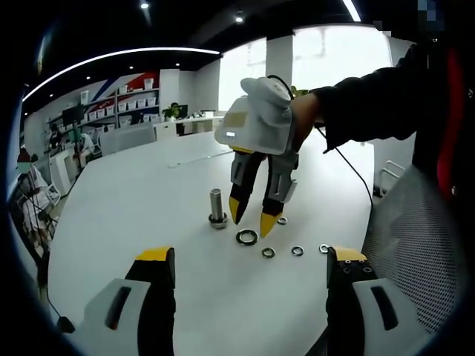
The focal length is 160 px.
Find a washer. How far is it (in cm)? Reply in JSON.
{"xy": [243, 231], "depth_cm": 24.9}
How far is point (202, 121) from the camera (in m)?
3.19
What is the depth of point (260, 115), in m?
0.13
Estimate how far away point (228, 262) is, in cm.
19.5
